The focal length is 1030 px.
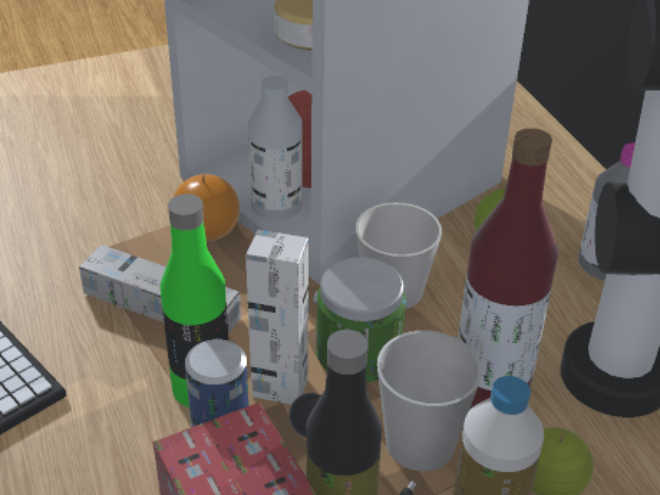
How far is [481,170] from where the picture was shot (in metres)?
1.261

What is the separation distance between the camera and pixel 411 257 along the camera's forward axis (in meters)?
1.058

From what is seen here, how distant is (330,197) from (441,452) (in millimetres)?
296

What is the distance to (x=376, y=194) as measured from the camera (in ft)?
3.728

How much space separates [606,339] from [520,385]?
0.195m

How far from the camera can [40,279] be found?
1152 mm

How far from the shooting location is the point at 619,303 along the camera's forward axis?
95.9 cm

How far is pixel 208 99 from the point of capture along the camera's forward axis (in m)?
1.248

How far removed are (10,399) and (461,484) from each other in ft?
1.444

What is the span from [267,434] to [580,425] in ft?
1.072

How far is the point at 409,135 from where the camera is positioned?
1.123 m

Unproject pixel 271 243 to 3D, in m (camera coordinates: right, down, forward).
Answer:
(-0.052, -0.004, 0.914)

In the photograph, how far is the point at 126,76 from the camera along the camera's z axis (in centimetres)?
149.9

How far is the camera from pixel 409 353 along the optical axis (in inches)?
37.64

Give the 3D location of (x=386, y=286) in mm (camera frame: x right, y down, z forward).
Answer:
(55, 38, 1001)

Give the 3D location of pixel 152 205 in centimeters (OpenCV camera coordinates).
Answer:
(-21.9, -5.2, 126.1)
